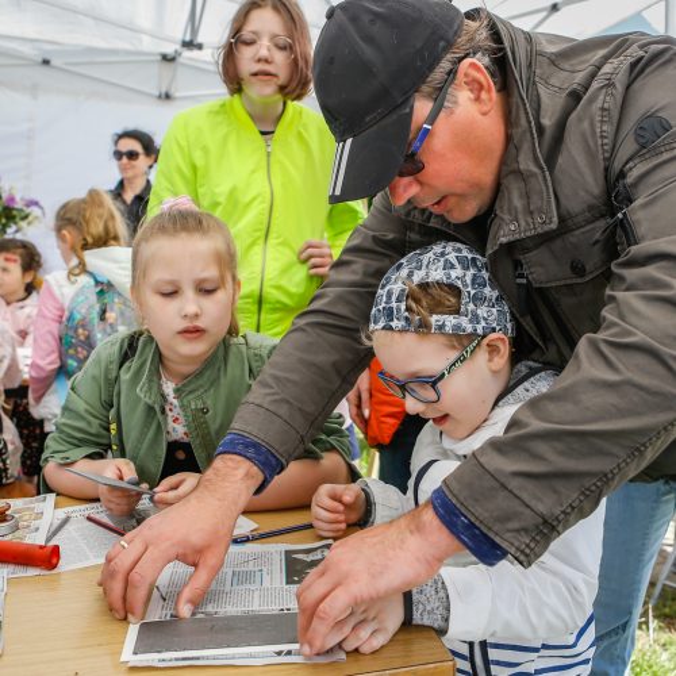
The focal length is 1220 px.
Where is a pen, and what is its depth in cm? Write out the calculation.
Position in the image: (271, 533)
Edges: (231, 541), (311, 523)
Apparent size = sqrt((311 - 231)**2 + (541 - 523)**2) = 82 px
Real size ~ 11.4 cm
Depth = focal length * real size / apparent size = 1220 * 11.4 / 82 = 169.6 cm
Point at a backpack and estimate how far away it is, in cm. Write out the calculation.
Position in the image: (92, 321)
Edges: (64, 369), (114, 285)
Apparent size = sqrt((114 - 64)**2 + (369 - 285)**2) = 98 px
Real size ~ 26.3 cm
Depth = focal length * real size / apparent size = 1220 * 26.3 / 98 = 327.4 cm
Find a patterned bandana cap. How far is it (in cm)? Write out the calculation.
Position in the image: (442, 272)
Edges: (379, 288), (503, 299)
Apparent size = sqrt((503 - 379)**2 + (299 - 288)**2) = 124 px
Real size ~ 16.8 cm
Depth = focal length * real size / apparent size = 1220 * 16.8 / 124 = 165.3 cm
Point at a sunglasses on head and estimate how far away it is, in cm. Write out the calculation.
Position in the image: (425, 130)
Edges: (403, 177), (460, 60)
Apparent size = sqrt((460 - 403)**2 + (177 - 60)**2) = 130 px
Real size ~ 16.9 cm
Depth = focal length * real size / apparent size = 1220 * 16.9 / 130 = 158.6 cm
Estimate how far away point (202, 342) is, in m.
1.996
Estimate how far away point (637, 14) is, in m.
4.622
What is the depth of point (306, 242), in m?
2.490
